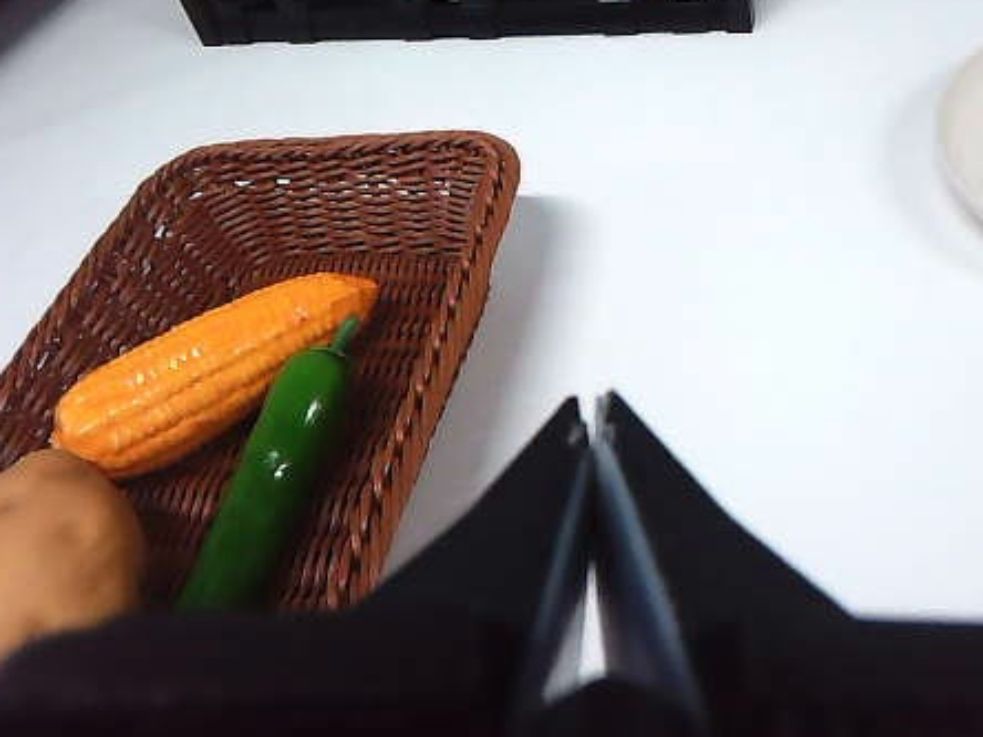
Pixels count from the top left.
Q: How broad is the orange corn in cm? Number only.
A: 4.4
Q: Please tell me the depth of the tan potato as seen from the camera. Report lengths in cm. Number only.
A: 32.4
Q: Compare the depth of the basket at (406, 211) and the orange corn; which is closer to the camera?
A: orange corn
